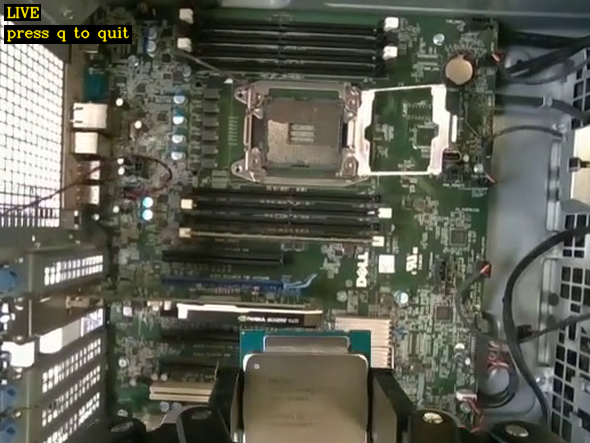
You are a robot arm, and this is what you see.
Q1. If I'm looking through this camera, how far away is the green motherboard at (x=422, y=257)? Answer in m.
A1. 0.347 metres

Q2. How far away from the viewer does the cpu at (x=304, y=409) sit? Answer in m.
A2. 0.152 metres

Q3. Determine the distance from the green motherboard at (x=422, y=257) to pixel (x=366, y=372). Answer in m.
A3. 0.208 metres

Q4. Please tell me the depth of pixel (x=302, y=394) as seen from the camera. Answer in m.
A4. 0.152 metres

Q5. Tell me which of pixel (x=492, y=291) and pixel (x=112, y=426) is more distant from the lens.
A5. Pixel (x=492, y=291)

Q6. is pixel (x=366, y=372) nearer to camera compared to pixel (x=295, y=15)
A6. Yes

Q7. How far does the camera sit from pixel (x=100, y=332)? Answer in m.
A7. 0.324 metres

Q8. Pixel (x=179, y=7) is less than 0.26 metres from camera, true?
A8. No

